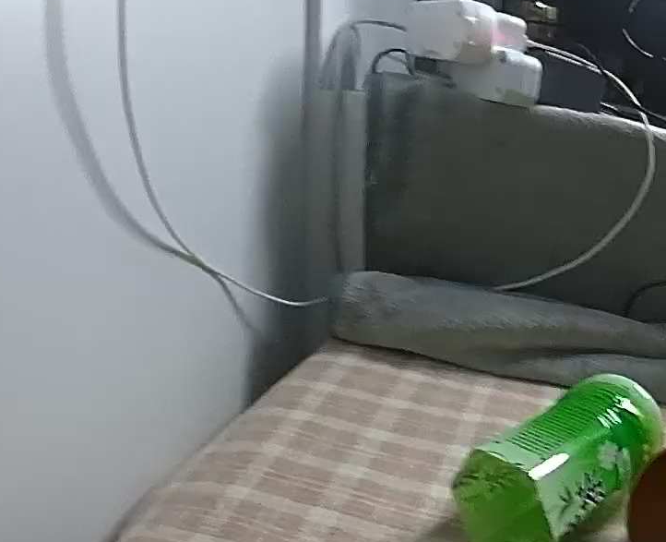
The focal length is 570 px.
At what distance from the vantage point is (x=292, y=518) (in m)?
0.262

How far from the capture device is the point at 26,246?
9.13 inches

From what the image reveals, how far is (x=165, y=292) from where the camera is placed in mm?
338

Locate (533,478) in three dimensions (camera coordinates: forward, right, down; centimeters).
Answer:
(20.9, 8.3, 8.1)

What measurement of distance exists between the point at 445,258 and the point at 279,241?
0.135m

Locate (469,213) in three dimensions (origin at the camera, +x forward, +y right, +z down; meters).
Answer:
(0.442, 0.107, -0.048)

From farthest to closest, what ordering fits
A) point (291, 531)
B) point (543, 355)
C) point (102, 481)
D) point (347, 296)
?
point (347, 296)
point (543, 355)
point (102, 481)
point (291, 531)

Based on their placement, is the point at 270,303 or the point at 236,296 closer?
the point at 236,296

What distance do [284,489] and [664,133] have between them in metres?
0.366

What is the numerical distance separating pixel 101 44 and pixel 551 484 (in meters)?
0.292

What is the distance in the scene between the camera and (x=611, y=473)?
234mm

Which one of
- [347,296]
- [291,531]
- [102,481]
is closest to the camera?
[291,531]

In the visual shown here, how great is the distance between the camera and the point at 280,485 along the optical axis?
0.939 feet

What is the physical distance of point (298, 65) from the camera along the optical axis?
1.468 feet

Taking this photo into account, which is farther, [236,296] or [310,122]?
[310,122]

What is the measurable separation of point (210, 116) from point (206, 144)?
1.9 centimetres

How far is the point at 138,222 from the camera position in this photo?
306 millimetres

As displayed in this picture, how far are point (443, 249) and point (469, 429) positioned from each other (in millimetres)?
168

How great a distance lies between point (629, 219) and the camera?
1.282 feet

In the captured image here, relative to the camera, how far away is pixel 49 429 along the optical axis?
9.96 inches

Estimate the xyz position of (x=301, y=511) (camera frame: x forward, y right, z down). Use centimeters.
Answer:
(26.8, -1.6, 12.0)

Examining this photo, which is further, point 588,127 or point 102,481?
point 588,127

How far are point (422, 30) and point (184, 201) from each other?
25.8 cm
